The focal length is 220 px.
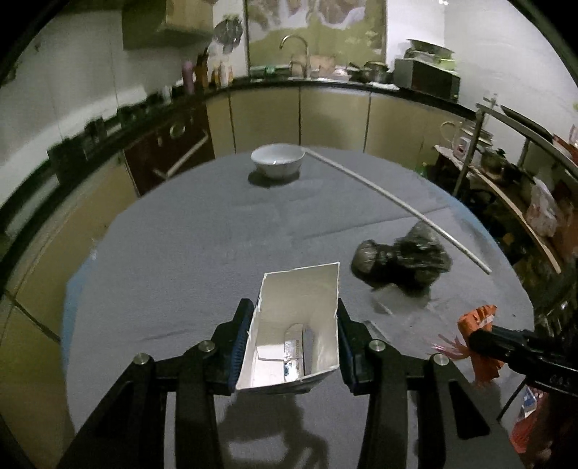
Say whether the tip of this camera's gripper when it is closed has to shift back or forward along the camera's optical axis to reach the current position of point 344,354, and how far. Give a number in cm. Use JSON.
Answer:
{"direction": "back", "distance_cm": 4.7}

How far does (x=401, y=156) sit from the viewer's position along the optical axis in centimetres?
128.4

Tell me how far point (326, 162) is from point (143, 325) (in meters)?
0.523

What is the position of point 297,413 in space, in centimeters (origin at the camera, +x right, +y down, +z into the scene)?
(0.9, 16.3, 17.2)

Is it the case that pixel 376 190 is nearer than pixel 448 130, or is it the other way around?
pixel 376 190

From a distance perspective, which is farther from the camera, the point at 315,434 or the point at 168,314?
the point at 168,314

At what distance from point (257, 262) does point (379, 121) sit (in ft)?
4.291

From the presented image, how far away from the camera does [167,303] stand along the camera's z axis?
0.848 feet

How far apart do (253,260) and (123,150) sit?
45.4 cm

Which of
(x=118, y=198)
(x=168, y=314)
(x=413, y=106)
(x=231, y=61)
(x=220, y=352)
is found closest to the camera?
(x=220, y=352)

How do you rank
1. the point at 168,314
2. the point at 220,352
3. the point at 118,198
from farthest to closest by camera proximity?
1. the point at 118,198
2. the point at 168,314
3. the point at 220,352

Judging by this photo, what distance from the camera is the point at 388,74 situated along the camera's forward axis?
1.122 m

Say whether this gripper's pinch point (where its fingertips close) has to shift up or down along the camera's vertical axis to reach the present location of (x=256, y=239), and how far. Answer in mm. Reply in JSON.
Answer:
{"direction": "up", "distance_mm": 48}

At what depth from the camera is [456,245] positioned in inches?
12.70

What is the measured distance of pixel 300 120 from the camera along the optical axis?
1.186 m

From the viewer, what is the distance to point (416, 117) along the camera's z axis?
3.512 ft

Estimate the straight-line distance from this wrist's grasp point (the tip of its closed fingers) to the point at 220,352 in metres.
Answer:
0.059

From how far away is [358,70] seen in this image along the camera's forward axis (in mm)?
1195

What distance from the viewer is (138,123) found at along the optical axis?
0.432 metres

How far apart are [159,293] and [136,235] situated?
16.9 cm

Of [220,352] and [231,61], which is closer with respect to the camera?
[220,352]

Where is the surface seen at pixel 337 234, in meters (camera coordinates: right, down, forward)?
(0.078, -0.021, 0.344)

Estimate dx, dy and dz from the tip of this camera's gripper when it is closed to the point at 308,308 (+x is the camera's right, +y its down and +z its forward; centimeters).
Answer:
(1.1, -0.4, -2.1)

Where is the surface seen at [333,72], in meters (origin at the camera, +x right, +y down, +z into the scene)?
(0.320, -1.227, 1.164)

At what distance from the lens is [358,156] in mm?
563

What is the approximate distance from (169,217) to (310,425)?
411mm

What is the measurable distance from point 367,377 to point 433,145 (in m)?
1.664
